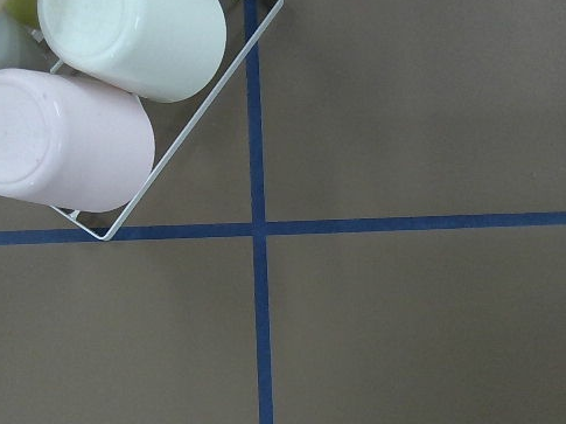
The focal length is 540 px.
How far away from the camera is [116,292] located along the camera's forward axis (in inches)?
15.13

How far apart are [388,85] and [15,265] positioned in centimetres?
30.5

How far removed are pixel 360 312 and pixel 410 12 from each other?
230 millimetres

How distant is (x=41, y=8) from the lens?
0.254 metres

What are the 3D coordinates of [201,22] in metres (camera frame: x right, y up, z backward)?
(-0.043, 0.100, -0.290)

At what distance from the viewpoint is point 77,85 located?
0.256 m

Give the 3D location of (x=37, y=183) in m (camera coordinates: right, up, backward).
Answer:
(-0.109, 0.013, -0.237)

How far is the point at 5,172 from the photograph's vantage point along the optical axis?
236 millimetres

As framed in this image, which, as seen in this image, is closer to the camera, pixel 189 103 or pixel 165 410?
pixel 165 410

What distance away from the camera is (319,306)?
0.394 m

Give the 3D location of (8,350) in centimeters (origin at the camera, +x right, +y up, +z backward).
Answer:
(-19.6, -9.9, -37.4)

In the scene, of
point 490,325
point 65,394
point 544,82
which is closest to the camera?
point 65,394

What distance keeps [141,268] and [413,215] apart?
203mm

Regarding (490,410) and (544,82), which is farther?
(544,82)

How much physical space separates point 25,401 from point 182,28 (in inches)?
11.00

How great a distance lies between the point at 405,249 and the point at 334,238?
0.173 feet

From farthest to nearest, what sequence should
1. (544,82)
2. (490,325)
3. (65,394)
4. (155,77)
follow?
(544,82), (490,325), (65,394), (155,77)

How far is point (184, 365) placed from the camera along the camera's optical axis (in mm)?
382

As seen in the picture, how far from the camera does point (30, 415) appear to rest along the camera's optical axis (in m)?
0.369

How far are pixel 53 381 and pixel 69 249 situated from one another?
95 millimetres

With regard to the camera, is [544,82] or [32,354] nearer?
[32,354]

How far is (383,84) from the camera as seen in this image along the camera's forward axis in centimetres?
41.8

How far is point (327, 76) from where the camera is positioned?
41.6 centimetres
